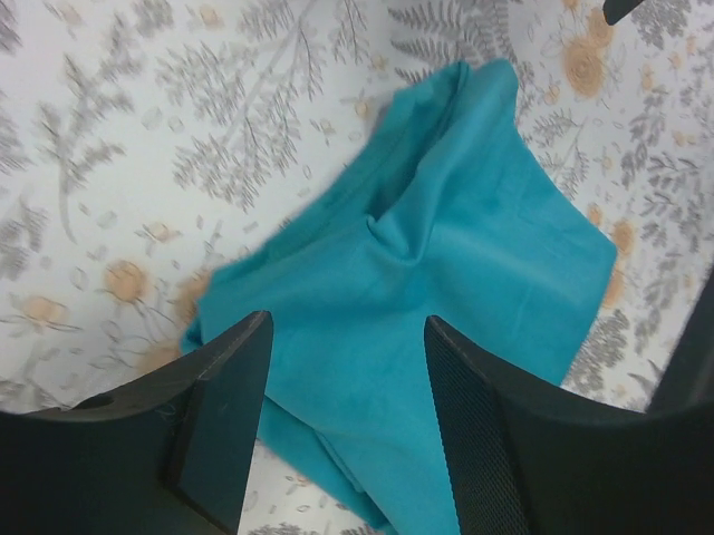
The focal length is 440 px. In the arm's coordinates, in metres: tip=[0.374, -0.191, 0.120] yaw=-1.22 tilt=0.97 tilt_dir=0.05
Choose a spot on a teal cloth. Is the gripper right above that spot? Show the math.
Teal cloth: at (444, 222)
Where the gripper would land: (288, 312)
Gap right in the picture ≈ 0.082 m
Gap up in the picture ≈ 0.047 m
Picture right, in the arm's axes = (cos(yaw), sin(yaw)) = (cos(-1.22), sin(-1.22)) = (0.344, -0.939)
Picture up, in the arm's axes = (-sin(yaw), cos(yaw)) = (0.939, 0.344)
Move = gap right · picture right + gap up · picture up = 0.082 · (0.344, -0.939) + 0.047 · (0.939, 0.344) = (0.072, -0.061) m
Target = tip + move = (0.374, -0.191) + (0.072, -0.061) = (0.446, -0.252) m
Distance to move = √(0.072² + (-0.061)²) = 0.094 m
Lined up (within 0.02 m)? 0.094 ≥ 0.02, so no
